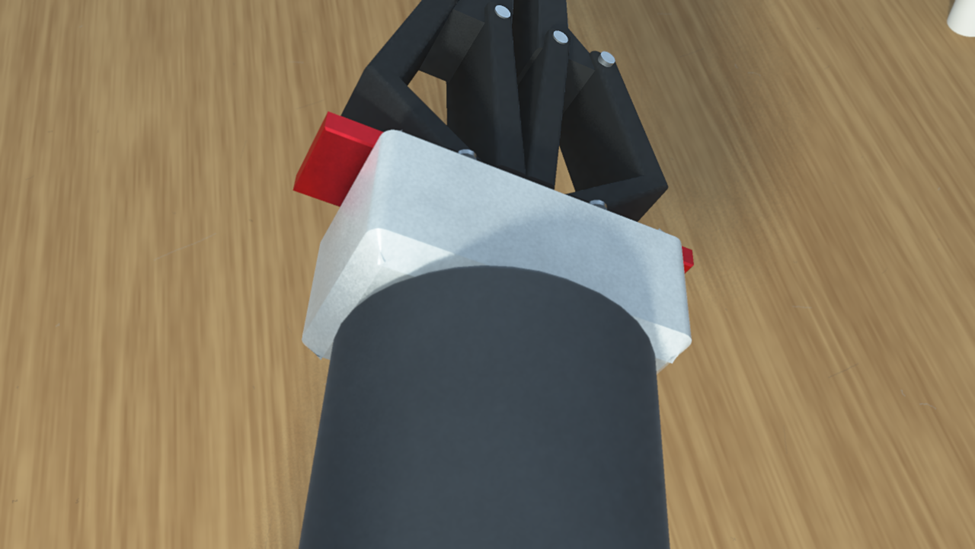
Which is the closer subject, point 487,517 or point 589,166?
point 487,517

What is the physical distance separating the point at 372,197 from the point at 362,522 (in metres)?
0.068

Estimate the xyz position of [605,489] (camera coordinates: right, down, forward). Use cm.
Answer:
(2.0, 3.6, 17.3)

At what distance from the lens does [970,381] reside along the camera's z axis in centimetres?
56.8

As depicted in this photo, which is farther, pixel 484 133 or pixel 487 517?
pixel 484 133

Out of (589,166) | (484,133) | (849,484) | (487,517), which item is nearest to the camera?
(487,517)

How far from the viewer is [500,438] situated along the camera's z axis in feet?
0.563

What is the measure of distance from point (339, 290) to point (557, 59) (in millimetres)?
99

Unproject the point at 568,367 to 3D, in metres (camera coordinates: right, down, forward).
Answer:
(0.015, 0.017, 0.184)

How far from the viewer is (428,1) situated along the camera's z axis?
26.5cm

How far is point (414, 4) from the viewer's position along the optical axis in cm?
77.3

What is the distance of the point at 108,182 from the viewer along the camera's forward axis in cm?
66.3

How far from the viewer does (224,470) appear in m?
0.538

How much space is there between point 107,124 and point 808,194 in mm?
467

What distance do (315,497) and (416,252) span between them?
51 mm

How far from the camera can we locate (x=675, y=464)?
53.8cm

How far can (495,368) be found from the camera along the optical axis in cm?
18.1

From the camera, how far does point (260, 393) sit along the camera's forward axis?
0.566 meters

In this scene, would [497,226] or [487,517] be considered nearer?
[487,517]

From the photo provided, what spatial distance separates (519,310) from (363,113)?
0.082m

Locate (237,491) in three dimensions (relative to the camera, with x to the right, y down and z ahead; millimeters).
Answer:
(-129, 112, 530)

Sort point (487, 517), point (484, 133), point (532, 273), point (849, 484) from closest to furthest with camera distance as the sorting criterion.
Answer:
1. point (487, 517)
2. point (532, 273)
3. point (484, 133)
4. point (849, 484)

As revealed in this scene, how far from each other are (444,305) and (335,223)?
0.055 meters
